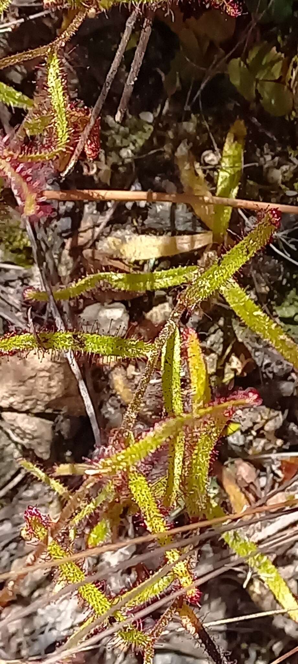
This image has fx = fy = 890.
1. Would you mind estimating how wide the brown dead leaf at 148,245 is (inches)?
0.2 inches
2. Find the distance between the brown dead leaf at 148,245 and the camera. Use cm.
20.3 centimetres
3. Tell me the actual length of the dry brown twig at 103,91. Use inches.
1.5 inches
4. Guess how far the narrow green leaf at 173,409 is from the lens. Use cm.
18.6 centimetres
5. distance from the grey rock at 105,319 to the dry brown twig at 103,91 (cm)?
5.1 centimetres
